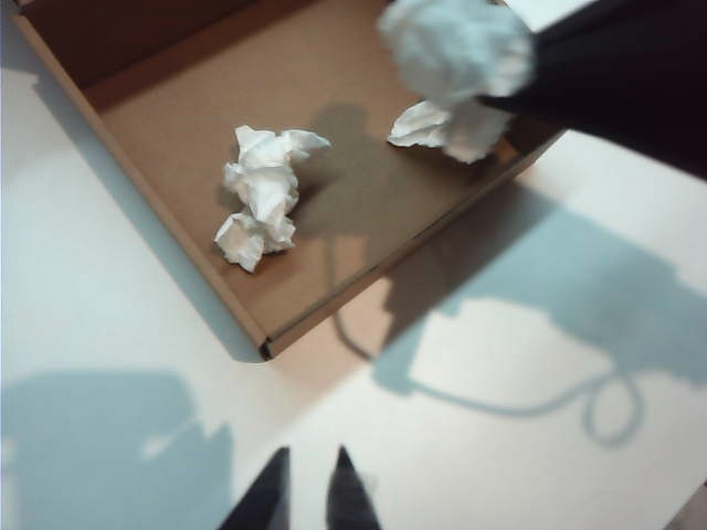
Which is further off, the spot at pixel <566, 116> or the spot at pixel <677, 276>? Answer: spot at pixel <677, 276>
Can you tell how far the spot at pixel <523, 138> is from the camera? Measure in millimetres. Leave out the unit. Answer: 300
Estimate how far the spot at pixel <590, 246> lies from the spot at pixel <677, 276> in the physical scene. Measure in millimetres. Leave out the unit. Answer: 58
Work out how far the spot at pixel <22, 27> is from the camera's viewpoint. Measure in millimetres. Leave out the unit. Answer: 221
